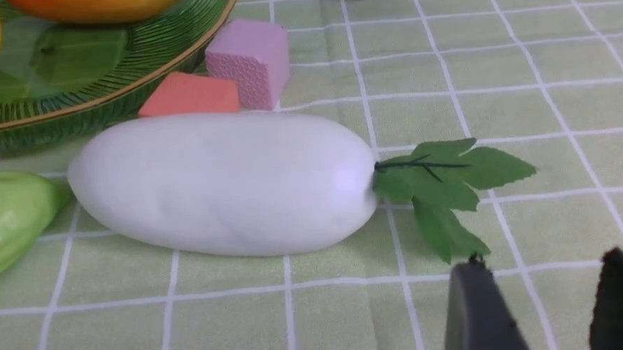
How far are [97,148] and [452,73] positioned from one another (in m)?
0.199

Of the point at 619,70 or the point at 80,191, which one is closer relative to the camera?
the point at 80,191

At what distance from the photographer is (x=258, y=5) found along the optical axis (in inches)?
16.54

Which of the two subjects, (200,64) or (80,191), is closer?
(80,191)

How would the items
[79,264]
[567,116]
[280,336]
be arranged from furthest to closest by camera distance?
[567,116] → [79,264] → [280,336]

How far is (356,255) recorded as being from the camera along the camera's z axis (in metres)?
0.273

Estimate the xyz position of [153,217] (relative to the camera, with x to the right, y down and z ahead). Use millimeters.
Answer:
(-62, 17, 250)

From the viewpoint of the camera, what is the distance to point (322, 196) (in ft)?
0.799

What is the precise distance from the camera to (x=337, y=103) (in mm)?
345

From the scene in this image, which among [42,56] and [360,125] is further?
[42,56]

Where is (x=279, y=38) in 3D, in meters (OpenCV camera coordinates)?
(-0.017, -0.073, 0.340)

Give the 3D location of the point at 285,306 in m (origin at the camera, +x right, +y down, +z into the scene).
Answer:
(-0.011, 0.053, 0.256)

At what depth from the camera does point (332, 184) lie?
0.802 ft

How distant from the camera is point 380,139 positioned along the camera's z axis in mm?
324

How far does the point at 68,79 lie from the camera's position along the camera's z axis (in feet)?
1.217

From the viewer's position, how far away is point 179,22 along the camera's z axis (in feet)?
1.316

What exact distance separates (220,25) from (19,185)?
137 mm

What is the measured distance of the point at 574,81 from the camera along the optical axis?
349mm

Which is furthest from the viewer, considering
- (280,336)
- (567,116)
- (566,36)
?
(566,36)

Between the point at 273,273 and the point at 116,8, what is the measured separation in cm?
21.4

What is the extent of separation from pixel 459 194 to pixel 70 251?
16.8 centimetres

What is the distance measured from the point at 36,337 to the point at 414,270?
15.3 centimetres

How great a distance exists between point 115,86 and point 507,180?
22.3 cm
